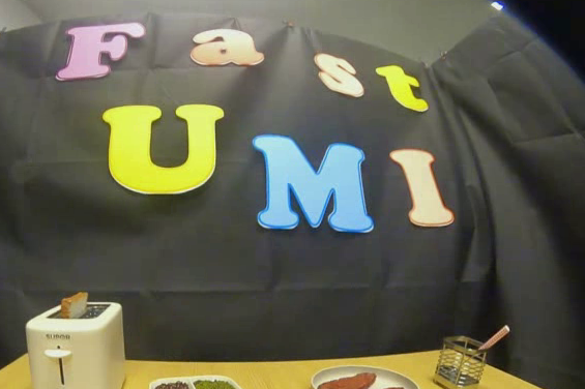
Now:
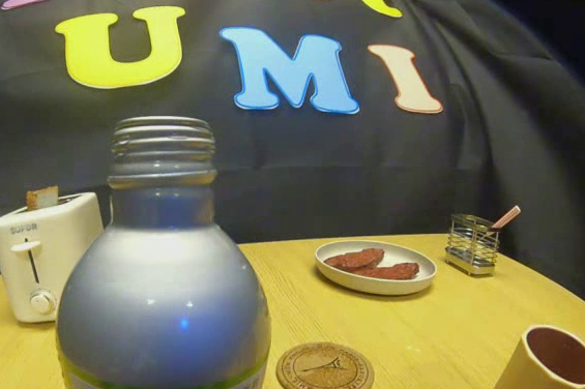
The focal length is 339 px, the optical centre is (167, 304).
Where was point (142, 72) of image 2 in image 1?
[177, 180]
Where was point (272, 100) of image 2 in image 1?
[293, 220]
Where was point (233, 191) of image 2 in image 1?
[246, 311]
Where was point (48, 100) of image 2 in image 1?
[87, 194]
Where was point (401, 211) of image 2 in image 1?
[401, 327]
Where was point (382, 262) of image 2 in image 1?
[372, 386]
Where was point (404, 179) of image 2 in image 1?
[407, 295]
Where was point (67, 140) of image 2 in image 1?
[101, 240]
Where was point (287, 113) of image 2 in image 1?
[304, 233]
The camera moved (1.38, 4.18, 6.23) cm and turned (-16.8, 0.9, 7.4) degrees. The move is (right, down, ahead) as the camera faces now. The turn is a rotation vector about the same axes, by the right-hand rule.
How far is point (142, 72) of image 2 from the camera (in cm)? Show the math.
In image 1: (177, 180)
Lens distortion: too large to triangulate
Depth by eye ≈ 58.7 cm
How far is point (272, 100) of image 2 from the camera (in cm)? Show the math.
In image 1: (293, 220)
Lens distortion: too large to triangulate
Depth by eye ≈ 62.0 cm
